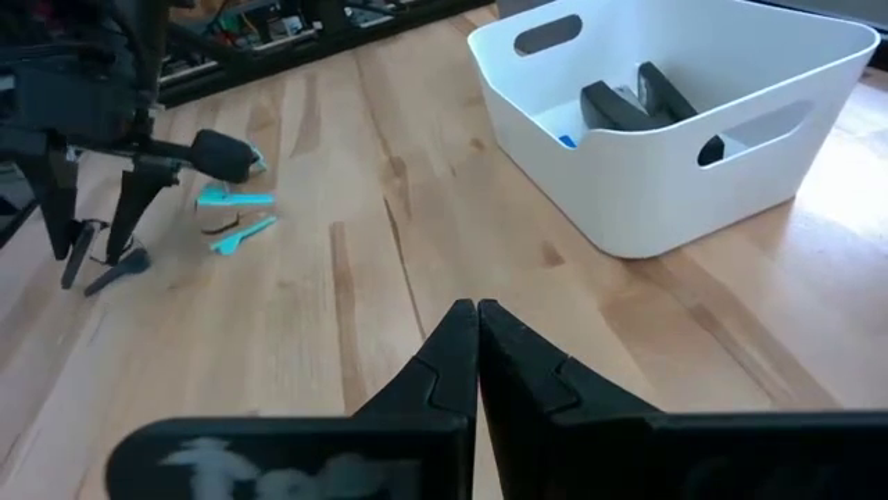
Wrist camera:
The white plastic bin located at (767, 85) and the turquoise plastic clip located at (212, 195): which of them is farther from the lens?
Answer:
The turquoise plastic clip
